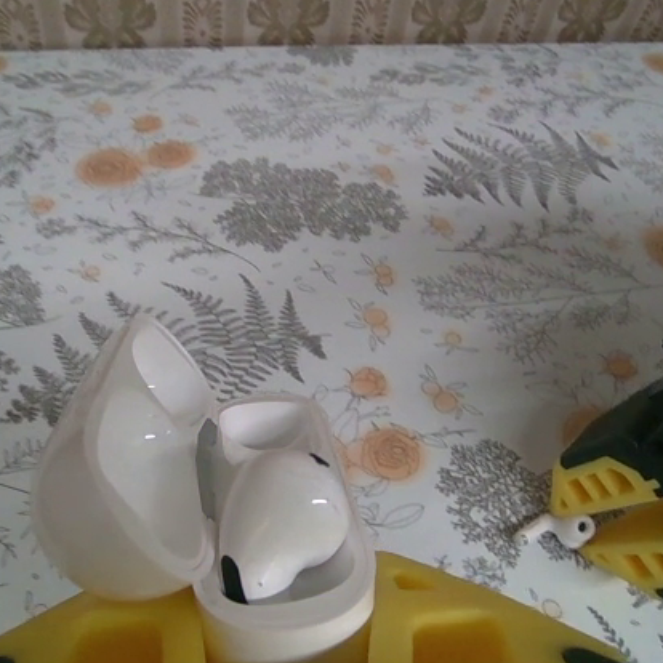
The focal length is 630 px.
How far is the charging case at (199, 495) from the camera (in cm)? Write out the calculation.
Real size ≈ 3.8 cm
Edge pixels: (58, 422), (372, 585)
Apparent size = √((372 - 58)² + (585 - 422)²) = 354 px
Distance = focal length · real size / apparent size = 630 · 3.8 / 354 = 6.8 cm
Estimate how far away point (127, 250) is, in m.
0.355
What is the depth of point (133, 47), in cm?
50.2
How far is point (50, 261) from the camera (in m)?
0.345
